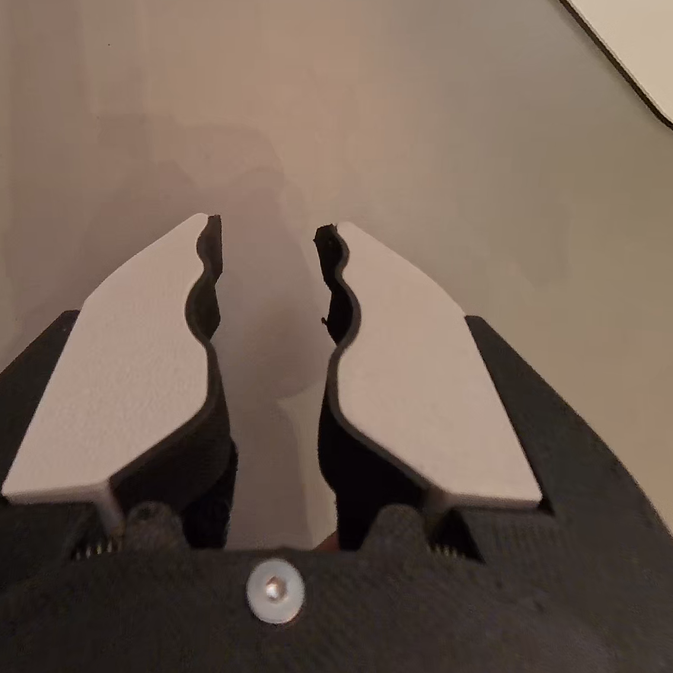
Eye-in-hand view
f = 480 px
**Any idea how far the spot at pixel x=81, y=373 is from the spot at pixel x=537, y=436, in mm? Answer in JSON.**
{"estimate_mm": 71}

**whats closer to the camera the spot at pixel x=412, y=6 or the spot at pixel x=26, y=77
Answer in JSON.**
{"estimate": "spot at pixel x=26, y=77"}

**What's the distance to the spot at pixel x=158, y=9 from the camera position, in mm? Answer in JSON.**
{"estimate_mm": 170}

**The spot at pixel x=662, y=289 closer than the spot at pixel x=59, y=139? Answer in JSON.**
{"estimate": false}

**How far away does the spot at pixel x=81, y=373 sit from the point where this was shot, in mm? Answer in JSON.**
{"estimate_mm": 75}

**How far is the spot at pixel x=537, y=436 from me, looking through this camera, in mm? Answer in JSON.**
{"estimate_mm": 78}

**Quick check: how far is the spot at pixel x=26, y=77 from the spot at pixel x=59, y=139, in mm? Answer in JSON.**
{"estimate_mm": 30}

